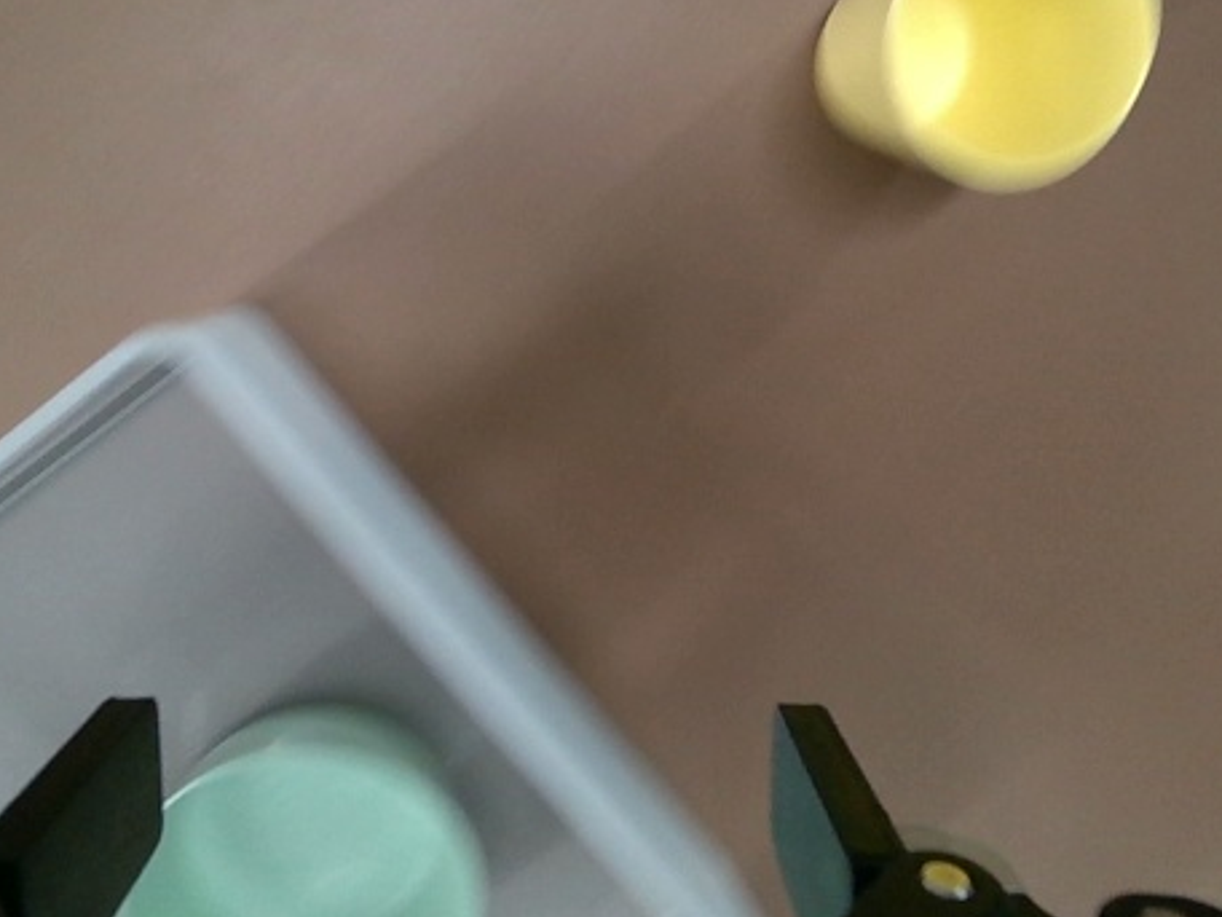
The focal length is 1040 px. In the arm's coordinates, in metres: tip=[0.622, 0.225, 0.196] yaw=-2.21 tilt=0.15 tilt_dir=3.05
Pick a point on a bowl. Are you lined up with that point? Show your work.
Bowl: at (309, 859)
Spot straight below the gripper: (460, 384)
Gap right in the picture ≈ -0.062 m
Gap up in the picture ≈ -0.177 m
Picture right, in the arm's axes = (cos(yaw), sin(yaw)) = (cos(-2.21), sin(-2.21)) = (-0.597, -0.803)
Picture up, in the arm's axes = (-sin(yaw), cos(yaw)) = (0.803, -0.597)
Move = gap right × picture right + gap up × picture up = -0.062 × (-0.597, -0.803) + (-0.177) × (0.803, -0.597) = (-0.105, 0.155) m
Goal = tip + move = (0.622, 0.225) + (-0.105, 0.155) = (0.517, 0.380) m
Length of the move = √((-0.105)² + 0.155²) = 0.187 m
Lined up (within 0.02 m)? 0.187 ≥ 0.02, so no
